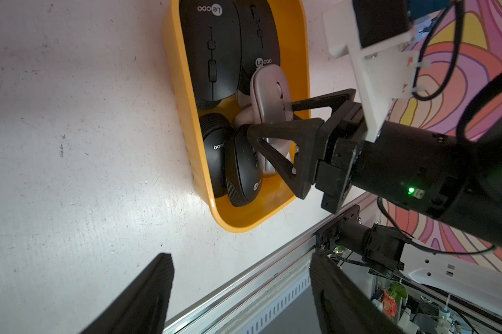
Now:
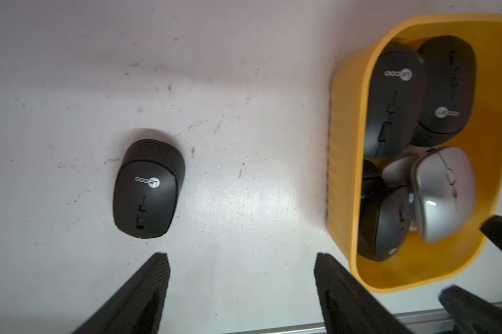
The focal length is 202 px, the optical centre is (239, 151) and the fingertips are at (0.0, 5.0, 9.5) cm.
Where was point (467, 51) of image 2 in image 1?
[263, 4]
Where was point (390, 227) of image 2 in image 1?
[248, 162]
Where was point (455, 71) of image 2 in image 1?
[258, 23]
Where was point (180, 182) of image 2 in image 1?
out of view
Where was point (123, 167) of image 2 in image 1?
out of view
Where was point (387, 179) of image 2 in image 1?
[239, 127]
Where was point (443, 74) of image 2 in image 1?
[250, 27]
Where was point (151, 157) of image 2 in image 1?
out of view
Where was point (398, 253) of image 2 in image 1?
[261, 187]
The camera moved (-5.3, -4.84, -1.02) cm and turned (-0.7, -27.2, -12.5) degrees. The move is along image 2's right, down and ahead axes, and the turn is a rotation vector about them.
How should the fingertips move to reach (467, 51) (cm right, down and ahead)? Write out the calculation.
Match in image 1: (263, 4)
Lens distortion: small
With the camera's turn undone = (263, 4) rotated by (0.7, 27.2, 12.5) degrees = (420, -14)
Shift in y = -14 − 51 = -65 px
Pixels from centre = -14 − 151 = -165 px
Depth = (focal length × move down − pixels from centre × move ahead) / shift = (202 × (-4.84) − (-165) × (-1.02)) / (-65) = (-977.68 − 168.3) / (-65) = -1145.98 / (-65) = 17.6 cm
Right of the camera ≈ 20.0 cm
Down from the camera ≈ -8.2 cm
Offset = (right, down, depth) − fingertips = (20.0, -8.2, 17.6) − (0.0, 5.0, 9.5) = (20.0, -13.2, 8.1) cm
Would closing now pinch that exact spot? no
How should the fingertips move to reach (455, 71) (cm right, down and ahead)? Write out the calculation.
Match in image 1: (258, 23)
Lens distortion: small
With the camera's turn undone = (258, 23) rotated by (0.7, 27.2, 12.5) degrees = (406, 11)
Shift in y = 11 − 71 = -60 px
Pixels from centre = 11 − 151 = -140 px
Depth = (focal length × move down − pixels from centre × move ahead) / shift = (202 × (-4.84) − (-140) × (-1.02)) / (-60) = (-977.68 − 142.8) / (-60) = -1120.48 / (-60) = 18.7 cm
Right of the camera ≈ 20.1 cm
Down from the camera ≈ -7.0 cm
Offset = (right, down, depth) − fingertips = (20.1, -7.0, 18.7) − (0.0, 5.0, 9.5) = (20.1, -12.0, 9.2) cm
Would closing now pinch that exact spot? no
